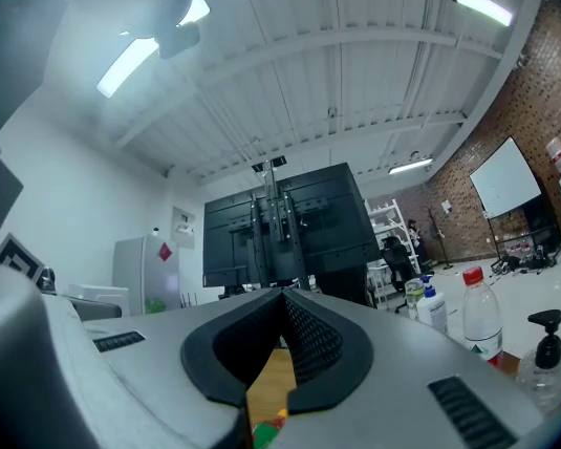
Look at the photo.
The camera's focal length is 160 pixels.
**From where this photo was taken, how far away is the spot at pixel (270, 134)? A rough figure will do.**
The depth is 231 centimeters.

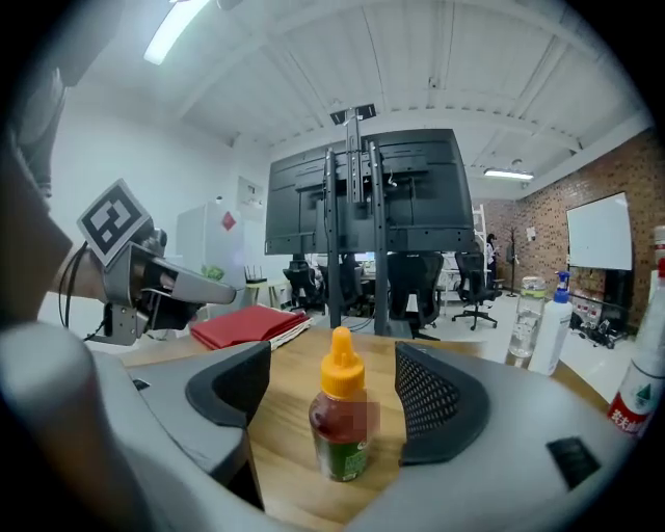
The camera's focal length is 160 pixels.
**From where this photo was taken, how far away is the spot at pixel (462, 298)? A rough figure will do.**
The depth is 199 centimeters.

